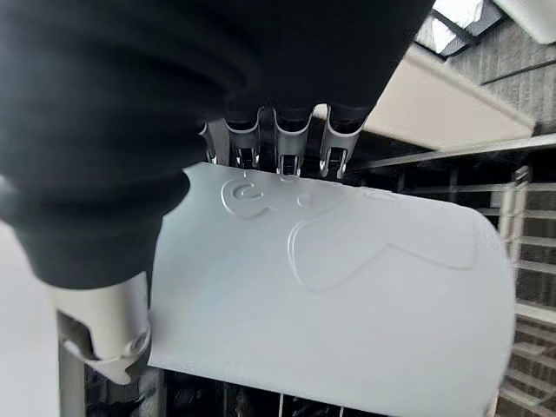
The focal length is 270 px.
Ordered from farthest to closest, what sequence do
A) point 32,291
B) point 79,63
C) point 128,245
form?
point 32,291
point 128,245
point 79,63

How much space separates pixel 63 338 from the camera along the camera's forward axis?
0.070 m

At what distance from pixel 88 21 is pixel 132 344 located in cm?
7.6

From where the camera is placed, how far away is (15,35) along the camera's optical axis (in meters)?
0.032

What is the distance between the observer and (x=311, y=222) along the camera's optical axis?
100 mm

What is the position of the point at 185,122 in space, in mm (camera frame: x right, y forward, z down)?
(-14, 50, -18)

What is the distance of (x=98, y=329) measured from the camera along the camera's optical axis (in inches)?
2.65

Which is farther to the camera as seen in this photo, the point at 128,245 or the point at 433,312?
the point at 433,312

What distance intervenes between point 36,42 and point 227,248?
0.235 ft

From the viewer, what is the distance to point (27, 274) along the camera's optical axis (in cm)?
11.4

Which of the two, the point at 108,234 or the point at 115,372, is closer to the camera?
the point at 108,234

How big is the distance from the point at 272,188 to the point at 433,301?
0.067 meters

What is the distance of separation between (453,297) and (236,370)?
7.4cm

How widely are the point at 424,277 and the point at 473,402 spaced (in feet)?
0.135

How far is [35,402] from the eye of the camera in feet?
0.396

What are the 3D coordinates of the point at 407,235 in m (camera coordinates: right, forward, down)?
(0.049, 0.096, 0.005)

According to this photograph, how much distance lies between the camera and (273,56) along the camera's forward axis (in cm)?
5.1

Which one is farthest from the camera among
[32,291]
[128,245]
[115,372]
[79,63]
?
[32,291]

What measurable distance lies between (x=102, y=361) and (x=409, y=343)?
0.091m

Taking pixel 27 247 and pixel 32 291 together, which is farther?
pixel 32 291

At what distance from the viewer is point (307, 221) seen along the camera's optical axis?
3.94 inches

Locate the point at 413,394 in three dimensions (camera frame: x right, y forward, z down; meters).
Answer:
(0.047, 0.087, 0.055)

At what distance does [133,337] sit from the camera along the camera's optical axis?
0.253ft
